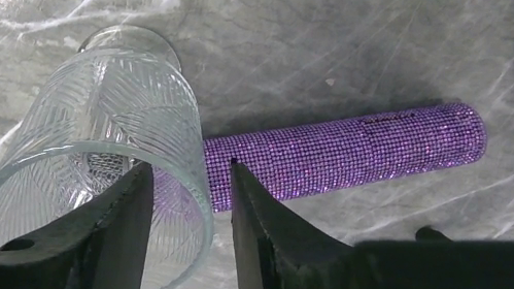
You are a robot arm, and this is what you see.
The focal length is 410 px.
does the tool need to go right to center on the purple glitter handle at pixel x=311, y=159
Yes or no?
Yes
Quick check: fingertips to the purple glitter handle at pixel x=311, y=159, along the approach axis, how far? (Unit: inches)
1.5
